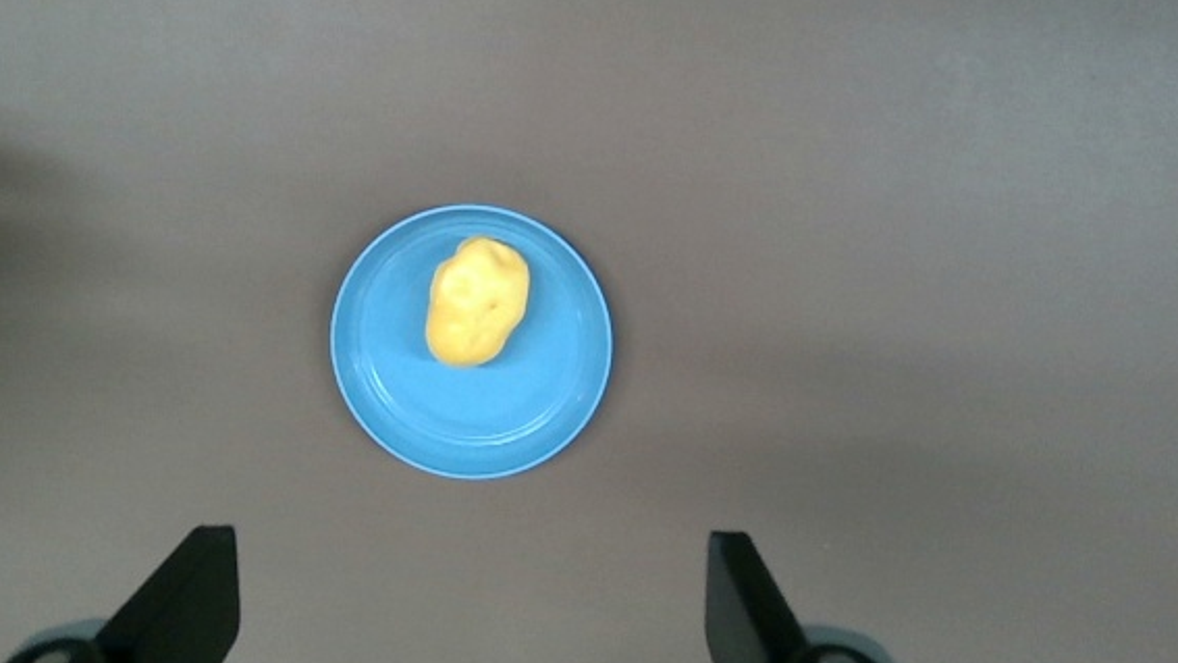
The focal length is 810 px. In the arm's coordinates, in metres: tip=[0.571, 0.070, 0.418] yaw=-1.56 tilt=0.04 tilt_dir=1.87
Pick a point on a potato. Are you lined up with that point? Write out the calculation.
Potato: pixel (478, 304)
Spot straight below the gripper: (532, 266)
Gap right in the picture ≈ -0.034 m
Gap up in the picture ≈ -0.019 m
Picture right, in the arm's axes = (cos(yaw), sin(yaw)) = (cos(-1.56), sin(-1.56)) = (0.011, -1.000)
Picture up, in the arm's axes = (-sin(yaw), cos(yaw)) = (1.000, 0.011)
Move = gap right × picture right + gap up × picture up = -0.034 × (0.011, -1.000) + (-0.019) × (1.000, 0.011) = (-0.019, 0.034) m
Target = tip + move = (0.571, 0.070) + (-0.019, 0.034) = (0.552, 0.104) m
Length of the move = √((-0.019)² + 0.034²) = 0.039 m
Lined up (within 0.02 m)? 0.039 ≥ 0.02, so no
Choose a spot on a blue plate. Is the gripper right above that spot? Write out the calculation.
Blue plate: pixel (551, 398)
Spot straight below the gripper: (532, 266)
Gap right in the picture ≈ 0.013 m
Gap up in the picture ≈ -0.099 m
Picture right, in the arm's axes = (cos(yaw), sin(yaw)) = (cos(-1.56), sin(-1.56)) = (0.011, -1.000)
Picture up, in the arm's axes = (-sin(yaw), cos(yaw)) = (1.000, 0.011)
Move = gap right × picture right + gap up × picture up = 0.013 × (0.011, -1.000) + (-0.099) × (1.000, 0.011) = (-0.099, -0.014) m
Target = tip + move = (0.571, 0.070) + (-0.099, -0.014) = (0.472, 0.056) m
Length of the move = √((-0.099)² + (-0.014)²) = 0.100 m
Lined up (within 0.02 m)? 0.100 ≥ 0.02, so no
